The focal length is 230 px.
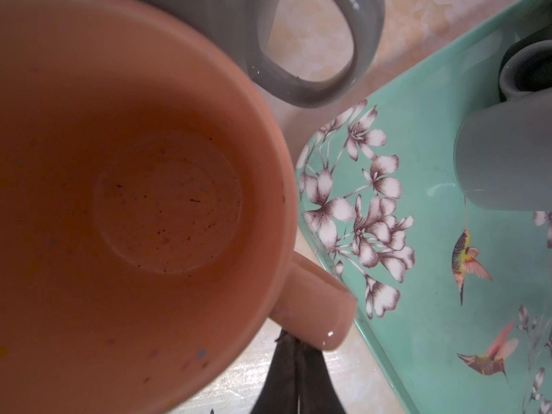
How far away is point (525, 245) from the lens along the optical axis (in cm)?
19.7

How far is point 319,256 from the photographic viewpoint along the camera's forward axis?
15.7 centimetres

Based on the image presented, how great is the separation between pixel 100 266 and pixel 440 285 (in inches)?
8.82

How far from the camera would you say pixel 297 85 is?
0.113m

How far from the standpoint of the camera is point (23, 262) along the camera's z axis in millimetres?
84

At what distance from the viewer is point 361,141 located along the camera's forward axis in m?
0.160

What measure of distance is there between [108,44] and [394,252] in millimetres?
184

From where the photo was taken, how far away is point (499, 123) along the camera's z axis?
0.149 metres

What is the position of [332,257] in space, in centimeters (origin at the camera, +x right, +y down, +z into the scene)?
(4.0, 3.2, 15.9)

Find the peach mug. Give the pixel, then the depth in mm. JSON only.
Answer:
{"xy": [111, 186], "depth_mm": 125}

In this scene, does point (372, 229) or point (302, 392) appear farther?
point (372, 229)

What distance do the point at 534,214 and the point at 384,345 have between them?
189 mm

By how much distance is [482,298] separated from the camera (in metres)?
0.188

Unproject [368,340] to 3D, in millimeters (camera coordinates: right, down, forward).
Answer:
(68, 91, 167)

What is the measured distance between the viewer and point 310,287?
7.1 centimetres

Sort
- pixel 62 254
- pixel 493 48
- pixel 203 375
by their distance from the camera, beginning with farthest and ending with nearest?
pixel 493 48
pixel 62 254
pixel 203 375

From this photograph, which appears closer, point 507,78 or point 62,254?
point 62,254

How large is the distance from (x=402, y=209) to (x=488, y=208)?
8.7cm
